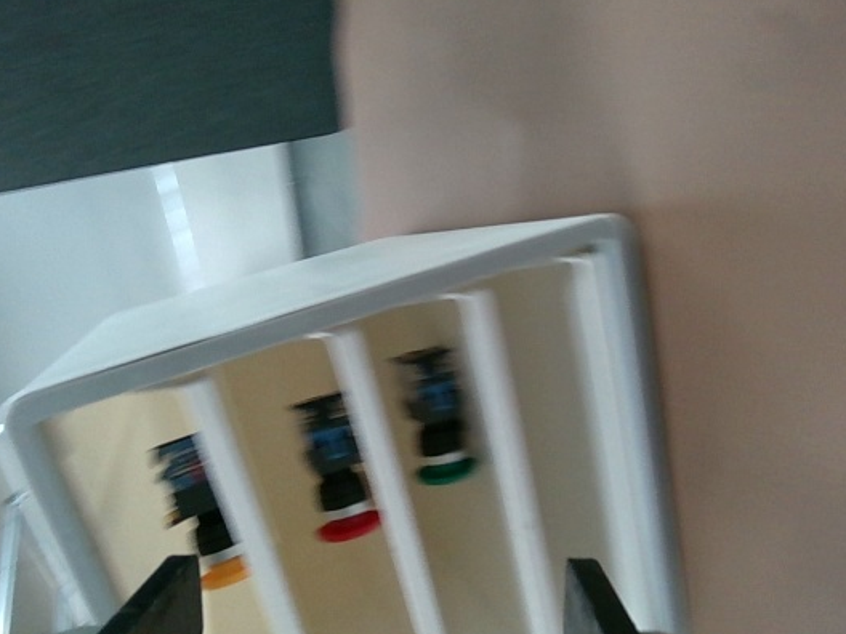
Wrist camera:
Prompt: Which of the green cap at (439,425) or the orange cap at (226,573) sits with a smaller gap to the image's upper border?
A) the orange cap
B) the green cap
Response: B)

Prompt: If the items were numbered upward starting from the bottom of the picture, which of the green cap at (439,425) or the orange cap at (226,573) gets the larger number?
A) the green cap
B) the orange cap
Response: A)

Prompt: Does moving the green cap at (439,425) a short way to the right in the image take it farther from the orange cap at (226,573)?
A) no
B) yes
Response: B)

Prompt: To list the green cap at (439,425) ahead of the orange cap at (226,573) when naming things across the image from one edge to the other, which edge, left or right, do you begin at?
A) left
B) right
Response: B)

